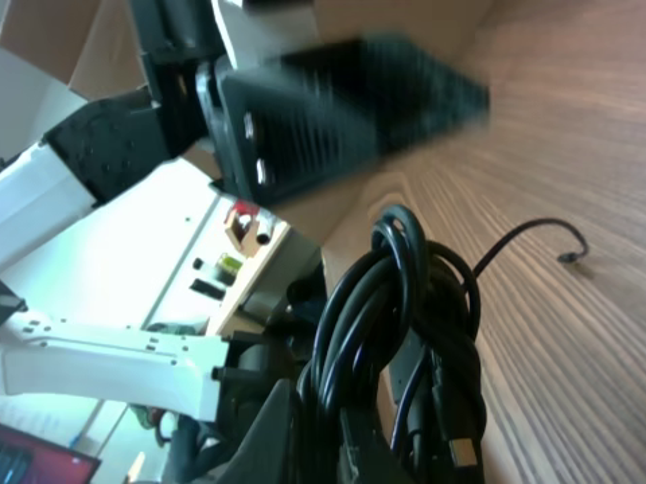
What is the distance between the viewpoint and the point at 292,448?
0.066 metres

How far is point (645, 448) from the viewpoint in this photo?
227 mm

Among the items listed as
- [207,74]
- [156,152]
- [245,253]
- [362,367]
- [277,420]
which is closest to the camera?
[277,420]

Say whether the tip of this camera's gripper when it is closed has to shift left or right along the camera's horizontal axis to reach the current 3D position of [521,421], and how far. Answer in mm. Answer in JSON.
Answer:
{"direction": "right", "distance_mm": 137}

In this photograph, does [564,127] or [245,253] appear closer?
[564,127]

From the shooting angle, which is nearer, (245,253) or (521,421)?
(521,421)

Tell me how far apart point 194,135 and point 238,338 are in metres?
0.205

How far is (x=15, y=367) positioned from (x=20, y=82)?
197.2 centimetres

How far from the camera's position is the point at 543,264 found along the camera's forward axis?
355 mm

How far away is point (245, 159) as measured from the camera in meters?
0.190

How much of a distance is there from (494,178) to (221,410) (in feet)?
1.200

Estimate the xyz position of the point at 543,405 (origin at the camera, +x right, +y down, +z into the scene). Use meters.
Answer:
(0.147, 0.109, 0.290)

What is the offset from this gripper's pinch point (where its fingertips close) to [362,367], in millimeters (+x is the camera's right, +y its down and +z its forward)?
(10, -7, 3)

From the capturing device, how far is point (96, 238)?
2.466 metres

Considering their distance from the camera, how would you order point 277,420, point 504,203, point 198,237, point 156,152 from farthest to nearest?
point 198,237, point 504,203, point 156,152, point 277,420

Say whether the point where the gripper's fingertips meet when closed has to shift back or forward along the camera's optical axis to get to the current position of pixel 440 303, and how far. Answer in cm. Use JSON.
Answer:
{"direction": "forward", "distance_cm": 2.5}

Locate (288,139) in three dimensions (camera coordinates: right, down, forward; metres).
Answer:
(-0.014, -0.042, 0.179)

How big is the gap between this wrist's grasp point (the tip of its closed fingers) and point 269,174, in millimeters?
116

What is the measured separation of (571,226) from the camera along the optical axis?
348 mm

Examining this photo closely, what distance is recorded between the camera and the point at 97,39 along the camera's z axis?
84.6 centimetres

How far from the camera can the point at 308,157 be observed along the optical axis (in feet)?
0.572

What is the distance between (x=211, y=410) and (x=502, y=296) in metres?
0.264

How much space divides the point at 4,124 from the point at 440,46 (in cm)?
195.1

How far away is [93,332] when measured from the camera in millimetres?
381

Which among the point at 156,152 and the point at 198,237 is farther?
the point at 198,237

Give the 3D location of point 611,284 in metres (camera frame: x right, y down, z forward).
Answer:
(0.194, 0.028, 0.291)

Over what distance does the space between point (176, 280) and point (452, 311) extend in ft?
8.488
